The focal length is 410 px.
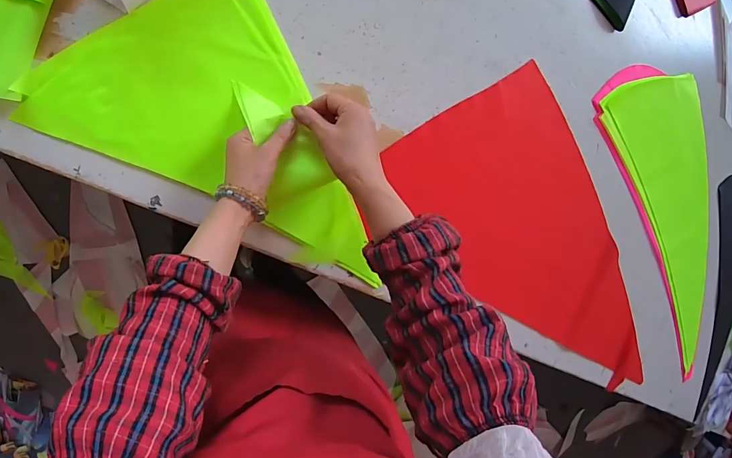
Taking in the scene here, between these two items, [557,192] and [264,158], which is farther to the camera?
[557,192]

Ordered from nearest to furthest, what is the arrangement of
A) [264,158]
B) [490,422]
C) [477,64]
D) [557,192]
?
[490,422]
[264,158]
[477,64]
[557,192]

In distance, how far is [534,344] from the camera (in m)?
0.689

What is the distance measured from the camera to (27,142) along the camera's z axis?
0.377 metres

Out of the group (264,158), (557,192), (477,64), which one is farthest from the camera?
(557,192)

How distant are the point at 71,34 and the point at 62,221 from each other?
935mm

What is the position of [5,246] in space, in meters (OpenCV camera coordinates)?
(-1.182, 0.042, 0.990)

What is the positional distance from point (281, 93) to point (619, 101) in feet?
1.899

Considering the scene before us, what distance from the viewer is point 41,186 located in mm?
1006

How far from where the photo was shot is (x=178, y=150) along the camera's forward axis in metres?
0.438

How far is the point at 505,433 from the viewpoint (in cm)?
27.7

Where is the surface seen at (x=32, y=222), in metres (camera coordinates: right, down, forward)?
(-1.052, -0.038, 1.007)

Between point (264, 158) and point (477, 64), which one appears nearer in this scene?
point (264, 158)

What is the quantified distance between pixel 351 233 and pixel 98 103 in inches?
13.80

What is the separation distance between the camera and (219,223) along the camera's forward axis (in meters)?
0.379

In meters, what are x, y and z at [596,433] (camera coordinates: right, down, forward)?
(1.652, 1.274, 2.219)

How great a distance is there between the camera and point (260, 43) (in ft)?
1.436

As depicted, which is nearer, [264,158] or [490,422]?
[490,422]

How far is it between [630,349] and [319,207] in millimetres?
825

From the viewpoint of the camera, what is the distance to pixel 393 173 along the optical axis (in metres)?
0.529

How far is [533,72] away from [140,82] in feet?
1.759

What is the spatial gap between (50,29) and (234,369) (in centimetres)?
48.7

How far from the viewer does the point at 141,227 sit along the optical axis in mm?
1127
